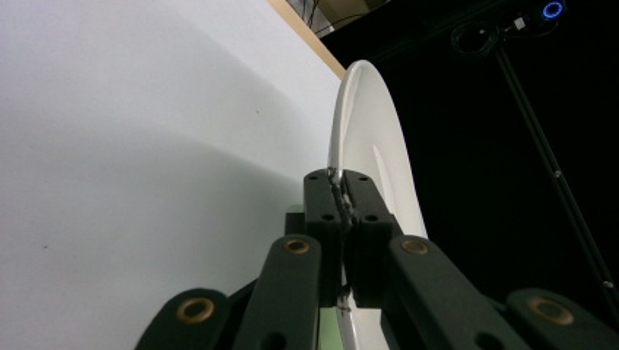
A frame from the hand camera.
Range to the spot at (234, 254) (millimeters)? Approximately 197 mm
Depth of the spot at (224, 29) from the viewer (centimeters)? Approximately 25.7 cm
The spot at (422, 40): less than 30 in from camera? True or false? False
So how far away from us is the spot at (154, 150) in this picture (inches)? Approximately 6.6 in
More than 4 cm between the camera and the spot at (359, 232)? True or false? True
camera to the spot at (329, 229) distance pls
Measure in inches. Approximately 3.3 in
